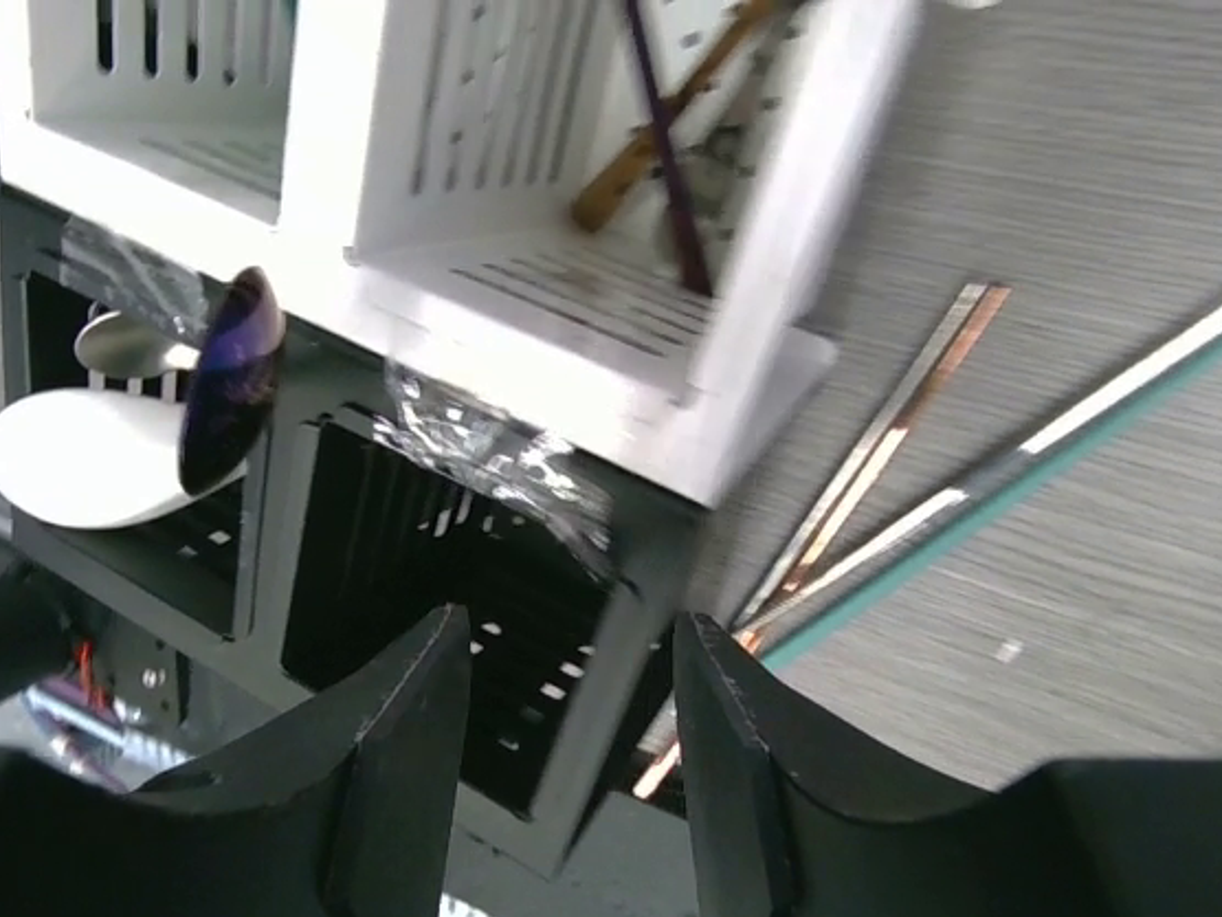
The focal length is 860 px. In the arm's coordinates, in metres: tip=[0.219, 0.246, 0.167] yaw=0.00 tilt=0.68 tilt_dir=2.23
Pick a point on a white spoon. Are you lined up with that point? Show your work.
White spoon: at (84, 460)
Going straight down, the gripper lands at: (624, 580)
Gap right in the picture ≈ -0.159 m
Gap up in the picture ≈ 0.004 m
Picture right, in the arm's axes = (cos(yaw), sin(yaw)) = (cos(0.00), sin(0.00)) = (1.000, 0.000)
Picture up, in the arm's axes = (-sin(yaw), cos(yaw)) = (0.000, 1.000)
Move = gap right × picture right + gap up × picture up = -0.159 × (1.000, 0.000) + 0.004 × (0.000, 1.000) = (-0.159, 0.004) m
Goal = tip + move = (0.219, 0.246) + (-0.159, 0.004) = (0.060, 0.250) m
Length of the move = √((-0.159)² + 0.004²) = 0.159 m
Lined up (within 0.02 m)? 0.159 ≥ 0.02, so no
